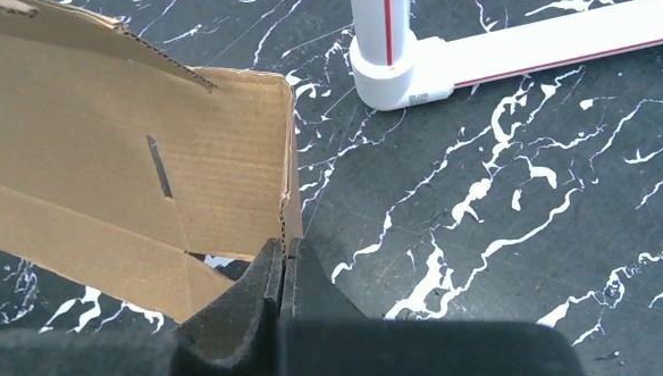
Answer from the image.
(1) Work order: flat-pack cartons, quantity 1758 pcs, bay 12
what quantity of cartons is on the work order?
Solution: The work order lists 1758 pcs.
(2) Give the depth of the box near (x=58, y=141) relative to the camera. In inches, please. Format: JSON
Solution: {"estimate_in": 7.9}
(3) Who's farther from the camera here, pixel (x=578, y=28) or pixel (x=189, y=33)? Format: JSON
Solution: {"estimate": "pixel (x=189, y=33)"}
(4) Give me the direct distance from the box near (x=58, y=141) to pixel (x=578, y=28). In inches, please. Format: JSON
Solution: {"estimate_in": 10.2}
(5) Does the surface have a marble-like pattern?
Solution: Yes, it's black with white veins.
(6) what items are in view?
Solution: A cardboard box, white pipes with a red stripe, a white pipe fitting and the dark gripper at the bottom.
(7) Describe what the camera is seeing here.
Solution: A dark gripper is at the edge of an open cardboard box on a black surface with white marble-like veins, with white pipes joined by a fitting nearby.
